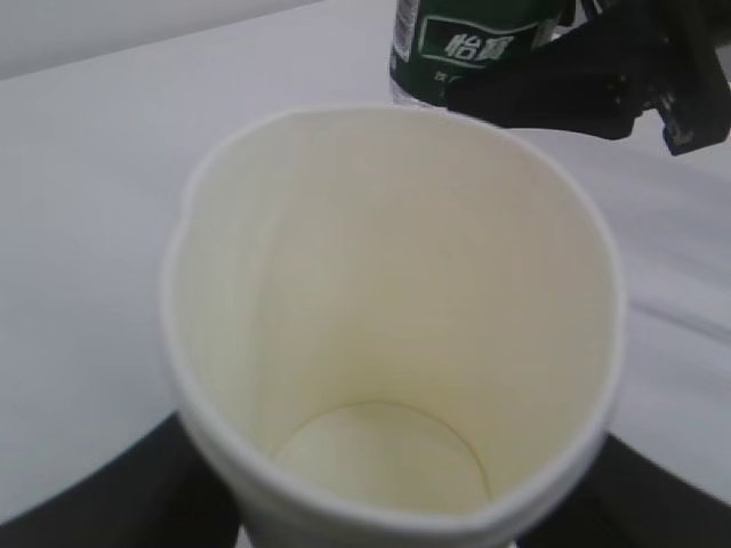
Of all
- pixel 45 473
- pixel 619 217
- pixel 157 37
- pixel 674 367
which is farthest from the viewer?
pixel 157 37

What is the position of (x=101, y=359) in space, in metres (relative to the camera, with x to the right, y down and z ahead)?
(-0.095, 0.037, 0.203)

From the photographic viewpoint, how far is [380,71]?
1.598 ft

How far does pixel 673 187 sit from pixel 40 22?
1.521 feet

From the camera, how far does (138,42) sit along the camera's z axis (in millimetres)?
493

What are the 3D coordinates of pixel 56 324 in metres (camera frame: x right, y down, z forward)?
(-0.117, 0.026, 0.214)

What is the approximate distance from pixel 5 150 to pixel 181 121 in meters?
0.10

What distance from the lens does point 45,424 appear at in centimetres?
18.0

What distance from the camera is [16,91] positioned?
372 mm

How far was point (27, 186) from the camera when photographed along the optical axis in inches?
11.25

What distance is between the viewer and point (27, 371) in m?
0.20

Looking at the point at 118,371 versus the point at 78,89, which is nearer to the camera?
the point at 118,371

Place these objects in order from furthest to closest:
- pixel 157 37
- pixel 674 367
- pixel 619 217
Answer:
pixel 157 37 → pixel 619 217 → pixel 674 367

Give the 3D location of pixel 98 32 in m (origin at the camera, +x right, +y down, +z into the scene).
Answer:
(-0.217, -0.182, 0.462)

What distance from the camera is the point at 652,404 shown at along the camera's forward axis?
21.5 centimetres

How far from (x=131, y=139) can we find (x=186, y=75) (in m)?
0.11

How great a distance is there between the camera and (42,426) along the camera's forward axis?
0.18m

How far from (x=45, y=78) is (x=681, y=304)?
1.380 feet

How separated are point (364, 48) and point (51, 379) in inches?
16.79

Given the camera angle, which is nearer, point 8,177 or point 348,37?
point 8,177

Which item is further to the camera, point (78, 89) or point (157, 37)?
point (157, 37)

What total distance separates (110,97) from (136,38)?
0.460 ft

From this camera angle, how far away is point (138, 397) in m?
0.19
